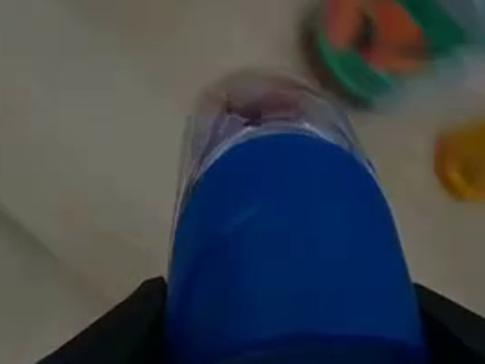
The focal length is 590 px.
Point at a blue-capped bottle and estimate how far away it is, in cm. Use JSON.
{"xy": [285, 327], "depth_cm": 7.7}
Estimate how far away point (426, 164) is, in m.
0.278
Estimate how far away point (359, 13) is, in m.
0.214
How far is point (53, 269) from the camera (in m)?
0.252
